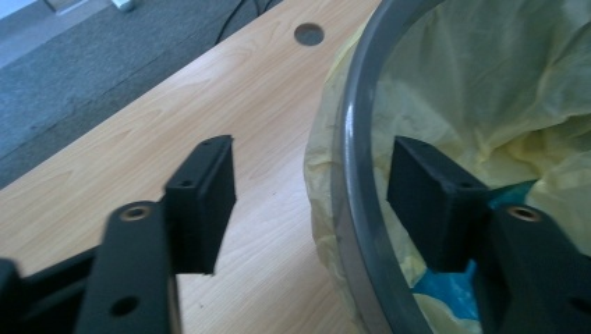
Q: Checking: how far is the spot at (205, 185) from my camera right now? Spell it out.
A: Eight centimetres
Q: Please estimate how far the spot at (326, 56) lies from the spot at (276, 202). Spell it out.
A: Twenty-five centimetres
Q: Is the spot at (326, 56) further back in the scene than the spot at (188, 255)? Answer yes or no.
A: Yes
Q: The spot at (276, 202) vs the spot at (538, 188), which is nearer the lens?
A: The spot at (538, 188)
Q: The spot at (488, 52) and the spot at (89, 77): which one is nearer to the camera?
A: The spot at (488, 52)
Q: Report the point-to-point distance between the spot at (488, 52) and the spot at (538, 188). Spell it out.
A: Ten centimetres
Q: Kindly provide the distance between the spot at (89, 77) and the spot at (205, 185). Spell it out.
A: One hundred forty-five centimetres
